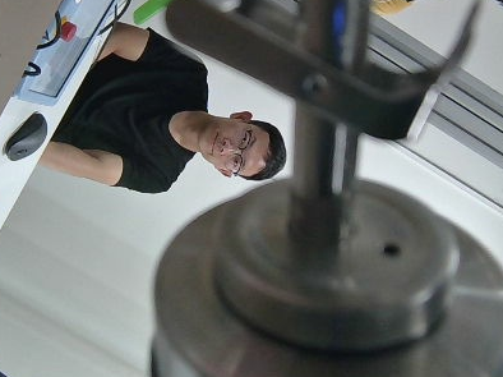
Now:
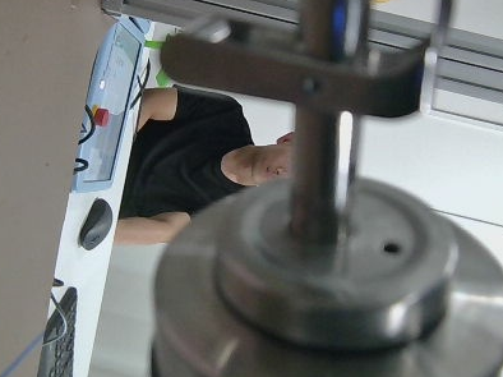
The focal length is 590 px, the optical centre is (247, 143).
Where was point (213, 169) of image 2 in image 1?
[161, 123]
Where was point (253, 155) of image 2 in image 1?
[204, 121]
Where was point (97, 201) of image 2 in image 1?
[36, 115]
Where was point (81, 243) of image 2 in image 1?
[6, 150]
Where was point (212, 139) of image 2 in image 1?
[169, 94]
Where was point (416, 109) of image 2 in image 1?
moved
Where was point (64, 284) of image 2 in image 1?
out of view
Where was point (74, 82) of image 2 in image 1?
out of view
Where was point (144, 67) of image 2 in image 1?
out of view
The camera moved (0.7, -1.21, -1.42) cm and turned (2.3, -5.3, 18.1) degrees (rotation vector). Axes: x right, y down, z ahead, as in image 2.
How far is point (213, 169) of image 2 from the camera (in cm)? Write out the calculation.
Match in image 1: (161, 123)
Lens distortion: small
Without the rotation = (161, 123) rotated by (-2.3, 5.3, -18.1) degrees = (217, 165)
Disparity in x = 217 − 213 = 4 px, too small to triangulate
Depth ≈ 176.6 cm
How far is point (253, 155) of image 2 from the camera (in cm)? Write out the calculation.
Match in image 1: (204, 121)
Lens distortion: small
Without the rotation = (204, 121) rotated by (-2.3, 5.3, -18.1) degrees = (257, 150)
Disparity in y = 150 − 155 = -5 px, too small to triangulate
Depth ≈ 174.8 cm
